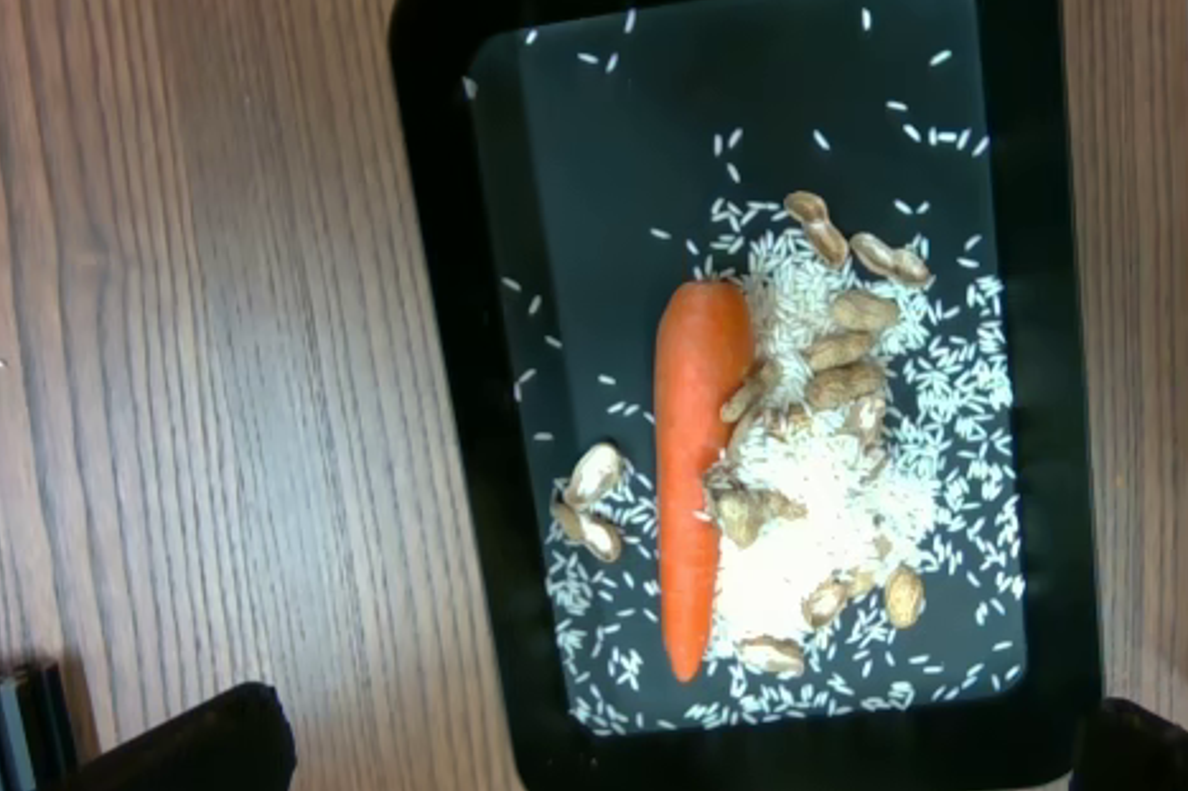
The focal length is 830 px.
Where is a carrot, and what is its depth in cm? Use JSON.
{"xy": [708, 339], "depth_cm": 25.4}
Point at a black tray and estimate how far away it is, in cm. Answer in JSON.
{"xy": [983, 743], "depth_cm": 29.0}
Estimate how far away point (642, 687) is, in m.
0.30
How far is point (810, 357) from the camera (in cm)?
26.8
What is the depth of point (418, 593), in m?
0.30
